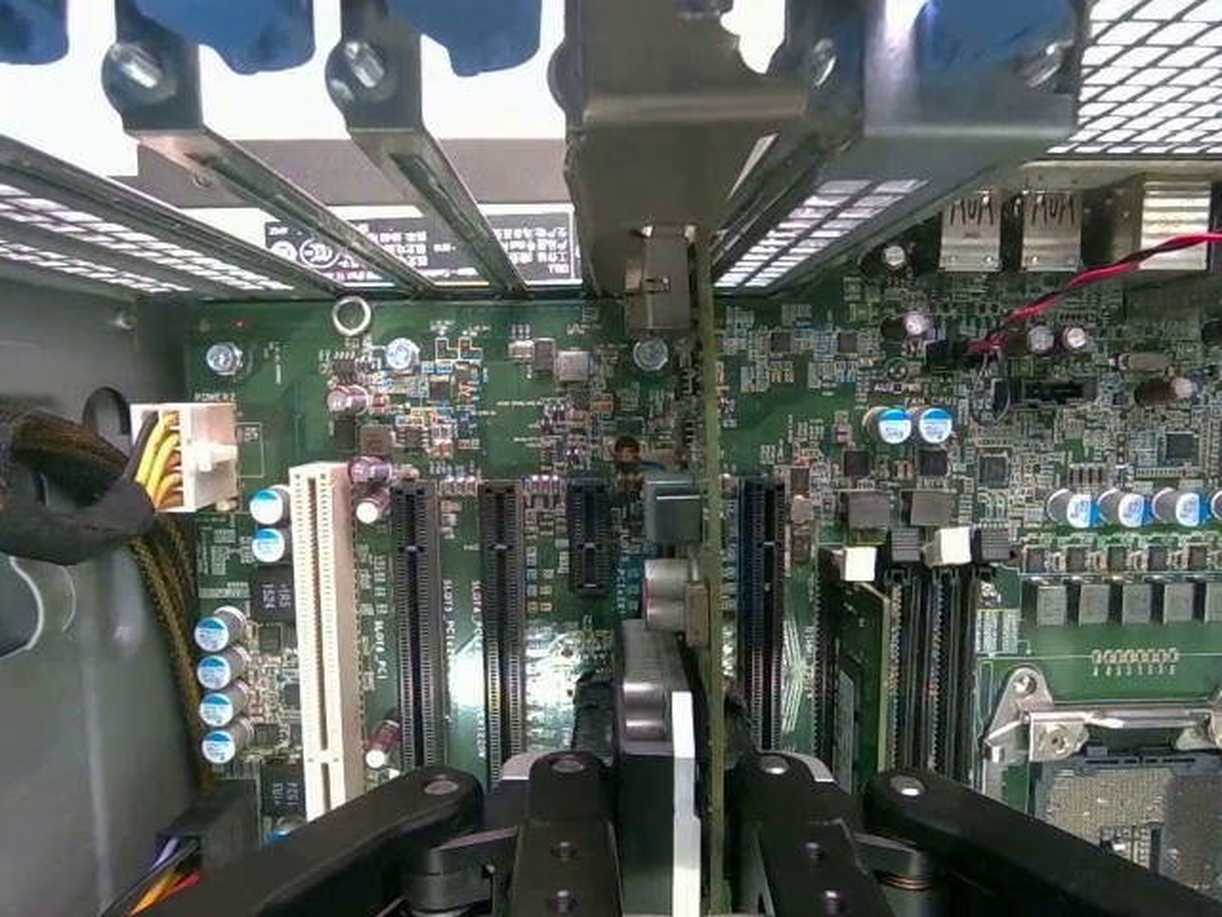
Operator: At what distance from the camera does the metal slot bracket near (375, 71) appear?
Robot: 67 millimeters
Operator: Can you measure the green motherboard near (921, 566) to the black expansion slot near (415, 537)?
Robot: 119 millimeters
